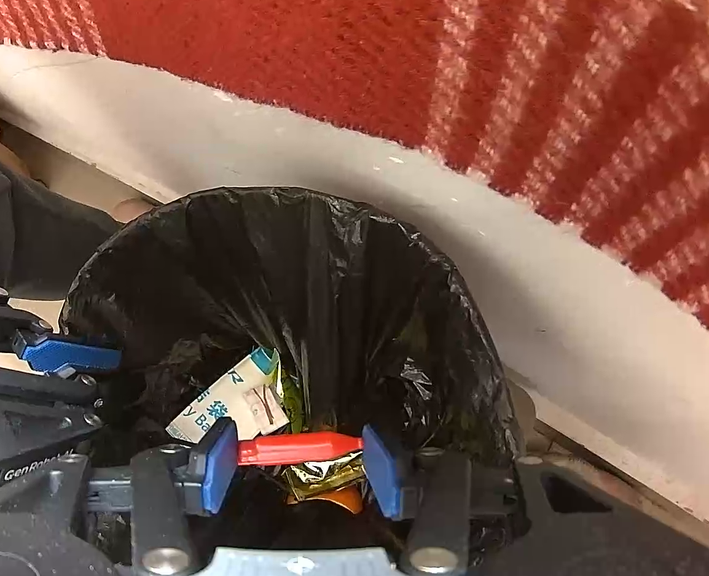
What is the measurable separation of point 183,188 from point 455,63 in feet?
1.74

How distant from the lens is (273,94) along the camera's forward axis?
4.84 inches

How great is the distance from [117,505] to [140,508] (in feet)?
0.04

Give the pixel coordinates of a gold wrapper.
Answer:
(324, 470)

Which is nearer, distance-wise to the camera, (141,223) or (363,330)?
(141,223)

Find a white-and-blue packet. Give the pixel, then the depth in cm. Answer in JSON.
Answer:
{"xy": [215, 400], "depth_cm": 39.8}

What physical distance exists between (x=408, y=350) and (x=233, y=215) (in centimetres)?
15.3

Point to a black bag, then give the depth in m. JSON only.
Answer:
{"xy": [306, 271], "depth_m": 0.303}

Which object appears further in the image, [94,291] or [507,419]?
[94,291]

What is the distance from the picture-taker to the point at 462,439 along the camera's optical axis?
10.85 inches

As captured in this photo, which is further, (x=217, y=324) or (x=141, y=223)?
(x=217, y=324)

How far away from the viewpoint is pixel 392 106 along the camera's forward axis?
0.10 meters

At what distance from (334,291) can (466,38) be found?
243 millimetres

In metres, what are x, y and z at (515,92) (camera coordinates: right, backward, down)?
(0.031, -0.077, -0.037)

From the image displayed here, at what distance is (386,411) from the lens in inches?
15.21

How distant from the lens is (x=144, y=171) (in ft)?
1.83

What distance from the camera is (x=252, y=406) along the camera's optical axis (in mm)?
393

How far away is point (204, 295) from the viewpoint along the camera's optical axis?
13.63 inches

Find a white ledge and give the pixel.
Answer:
(368, 172)

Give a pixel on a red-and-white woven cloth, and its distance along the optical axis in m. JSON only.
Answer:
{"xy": [491, 51], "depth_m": 0.071}

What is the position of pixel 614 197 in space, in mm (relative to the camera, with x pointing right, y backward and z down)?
(56, -85, -20)

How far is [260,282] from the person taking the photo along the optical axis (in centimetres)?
33.4
